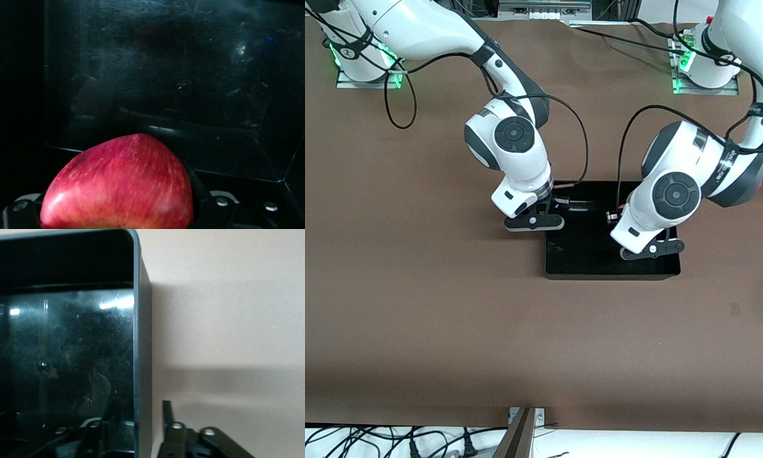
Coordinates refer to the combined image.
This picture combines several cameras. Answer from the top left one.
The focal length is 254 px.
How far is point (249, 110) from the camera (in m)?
0.279
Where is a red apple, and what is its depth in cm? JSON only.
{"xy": [120, 184], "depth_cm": 9.5}
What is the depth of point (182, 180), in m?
0.110
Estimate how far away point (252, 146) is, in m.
0.296
